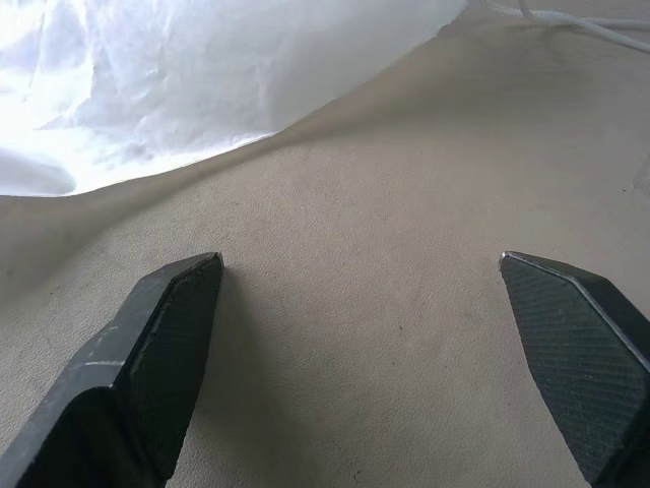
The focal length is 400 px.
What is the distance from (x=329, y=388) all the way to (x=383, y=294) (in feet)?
0.09

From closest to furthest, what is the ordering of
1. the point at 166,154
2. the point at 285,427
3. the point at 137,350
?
the point at 137,350 < the point at 285,427 < the point at 166,154

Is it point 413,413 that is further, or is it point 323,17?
point 323,17

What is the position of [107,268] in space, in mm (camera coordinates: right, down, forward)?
(-55, 6, 100)

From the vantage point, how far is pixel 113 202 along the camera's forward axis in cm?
10.8

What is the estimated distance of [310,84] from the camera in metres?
0.13

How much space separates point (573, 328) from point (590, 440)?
1.9cm

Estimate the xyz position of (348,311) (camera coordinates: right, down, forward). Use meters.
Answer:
(0.006, 0.016, 0.100)

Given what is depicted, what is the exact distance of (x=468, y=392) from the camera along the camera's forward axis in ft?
0.30

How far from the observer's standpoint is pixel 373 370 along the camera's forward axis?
9.2 cm

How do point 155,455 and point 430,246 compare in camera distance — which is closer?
point 155,455

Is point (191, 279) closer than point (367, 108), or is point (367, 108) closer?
point (191, 279)

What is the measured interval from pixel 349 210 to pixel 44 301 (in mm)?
81

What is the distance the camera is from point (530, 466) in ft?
0.27

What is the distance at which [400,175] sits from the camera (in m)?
0.13

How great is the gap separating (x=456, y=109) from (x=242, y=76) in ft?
0.25

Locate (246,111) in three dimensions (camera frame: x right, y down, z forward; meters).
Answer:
(-0.024, -0.041, 0.121)

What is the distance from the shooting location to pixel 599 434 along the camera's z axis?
0.212ft

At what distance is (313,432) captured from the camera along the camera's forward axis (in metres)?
0.08

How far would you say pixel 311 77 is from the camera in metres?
0.13

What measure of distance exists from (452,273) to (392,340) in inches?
1.02

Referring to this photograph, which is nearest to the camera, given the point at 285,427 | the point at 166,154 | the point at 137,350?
the point at 137,350

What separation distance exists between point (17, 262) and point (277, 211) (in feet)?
0.22
